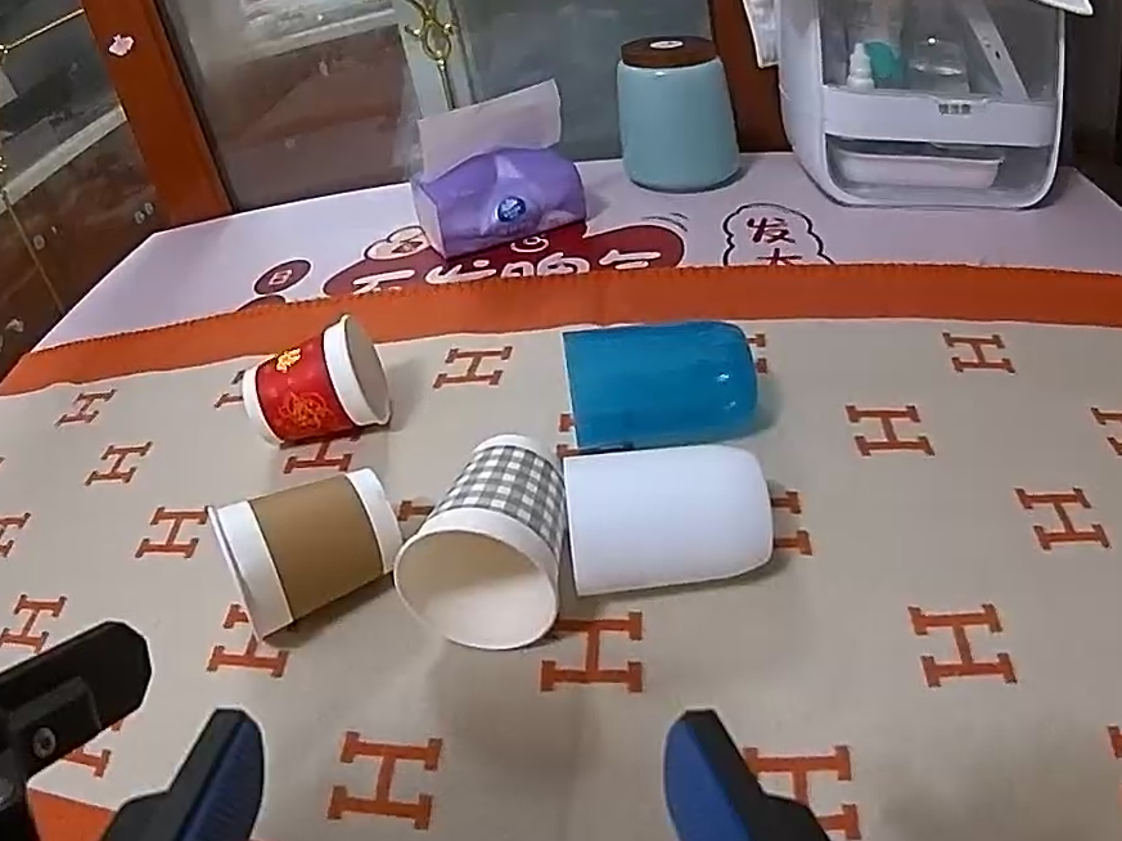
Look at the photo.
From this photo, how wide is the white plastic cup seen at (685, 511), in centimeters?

That'd be about 6.1 centimeters.

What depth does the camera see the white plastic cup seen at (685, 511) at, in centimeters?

Depth: 33.2 centimeters.

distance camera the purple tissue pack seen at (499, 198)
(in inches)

Roughly 24.8 inches from the viewpoint.

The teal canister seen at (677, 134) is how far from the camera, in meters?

Looks like 0.629 meters.

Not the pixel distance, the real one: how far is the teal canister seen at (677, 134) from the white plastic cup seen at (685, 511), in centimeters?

Roughly 46.3 centimeters.

